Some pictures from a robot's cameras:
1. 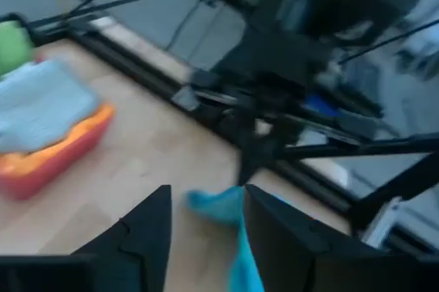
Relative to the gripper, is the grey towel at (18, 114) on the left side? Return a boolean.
True

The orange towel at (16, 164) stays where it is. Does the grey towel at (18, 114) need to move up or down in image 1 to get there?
Down.

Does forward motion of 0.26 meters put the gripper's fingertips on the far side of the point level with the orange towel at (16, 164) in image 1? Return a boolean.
True

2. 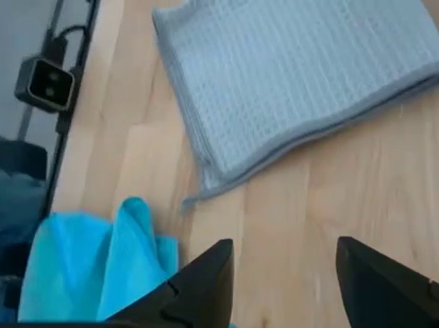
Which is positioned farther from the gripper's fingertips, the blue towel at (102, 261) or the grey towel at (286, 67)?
The blue towel.

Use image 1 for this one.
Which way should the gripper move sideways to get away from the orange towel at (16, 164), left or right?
Right.

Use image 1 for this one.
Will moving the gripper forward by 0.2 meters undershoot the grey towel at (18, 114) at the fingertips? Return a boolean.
True

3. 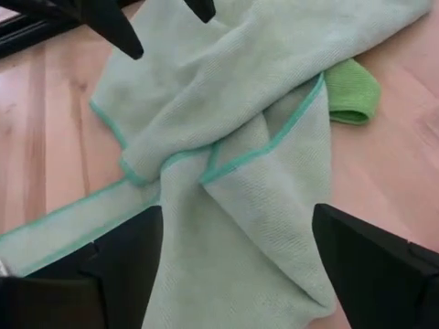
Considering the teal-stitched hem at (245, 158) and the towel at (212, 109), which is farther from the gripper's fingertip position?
The towel.

